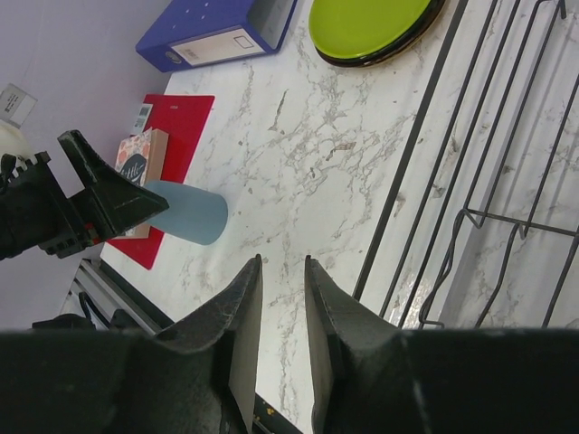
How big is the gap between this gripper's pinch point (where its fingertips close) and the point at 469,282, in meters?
0.21

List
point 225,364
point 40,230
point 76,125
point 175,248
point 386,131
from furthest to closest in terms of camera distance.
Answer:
point 76,125 > point 175,248 > point 386,131 > point 40,230 > point 225,364

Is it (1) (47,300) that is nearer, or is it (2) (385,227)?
(2) (385,227)

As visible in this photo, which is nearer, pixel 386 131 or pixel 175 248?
pixel 386 131

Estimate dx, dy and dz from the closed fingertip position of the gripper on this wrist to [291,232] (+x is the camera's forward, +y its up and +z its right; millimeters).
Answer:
(275, 3, 6)

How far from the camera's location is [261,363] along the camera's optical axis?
0.40 meters

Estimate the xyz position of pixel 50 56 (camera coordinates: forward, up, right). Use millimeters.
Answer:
(617, 285, -420)

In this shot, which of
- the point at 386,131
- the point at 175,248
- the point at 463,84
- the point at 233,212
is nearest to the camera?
the point at 463,84

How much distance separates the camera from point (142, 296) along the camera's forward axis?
582 millimetres

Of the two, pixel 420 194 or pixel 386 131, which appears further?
pixel 386 131

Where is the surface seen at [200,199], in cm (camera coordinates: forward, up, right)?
(47.4, 2.5, -11.7)

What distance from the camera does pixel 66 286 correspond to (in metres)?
0.74

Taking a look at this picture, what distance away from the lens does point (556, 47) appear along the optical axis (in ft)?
0.99

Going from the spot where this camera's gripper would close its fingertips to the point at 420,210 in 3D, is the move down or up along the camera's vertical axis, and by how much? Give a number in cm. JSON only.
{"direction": "up", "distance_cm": 2.8}

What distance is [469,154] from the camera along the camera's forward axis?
32.2cm

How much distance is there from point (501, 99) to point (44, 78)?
0.71 metres

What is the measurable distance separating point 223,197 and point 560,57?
1.332 feet

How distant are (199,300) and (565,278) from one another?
0.41 m

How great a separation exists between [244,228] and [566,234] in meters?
0.34

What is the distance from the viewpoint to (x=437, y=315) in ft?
1.00

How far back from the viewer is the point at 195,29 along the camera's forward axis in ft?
1.80

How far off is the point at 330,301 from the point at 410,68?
362 millimetres

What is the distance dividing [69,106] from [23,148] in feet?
1.37

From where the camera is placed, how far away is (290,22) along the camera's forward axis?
0.53m

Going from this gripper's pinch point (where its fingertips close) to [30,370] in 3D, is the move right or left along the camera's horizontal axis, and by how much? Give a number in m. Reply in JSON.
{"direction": "left", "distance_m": 0.022}

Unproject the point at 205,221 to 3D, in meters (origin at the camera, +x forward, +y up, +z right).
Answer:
(0.478, -0.004, -0.111)

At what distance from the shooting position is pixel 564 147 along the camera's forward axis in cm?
27.9
